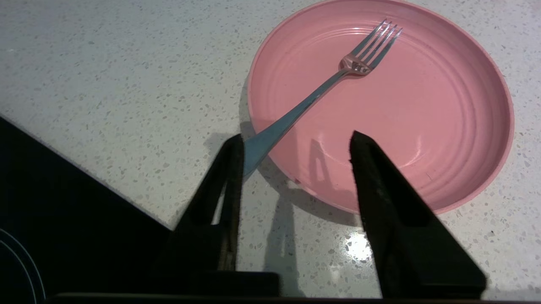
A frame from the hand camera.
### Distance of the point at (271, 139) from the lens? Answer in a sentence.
The point at (271, 139) sits 18.6 cm from the camera.

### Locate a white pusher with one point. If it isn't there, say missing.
missing

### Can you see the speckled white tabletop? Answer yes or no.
yes

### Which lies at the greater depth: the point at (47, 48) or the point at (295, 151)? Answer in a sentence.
Between the point at (47, 48) and the point at (295, 151), the one lying at greater depth is the point at (47, 48).

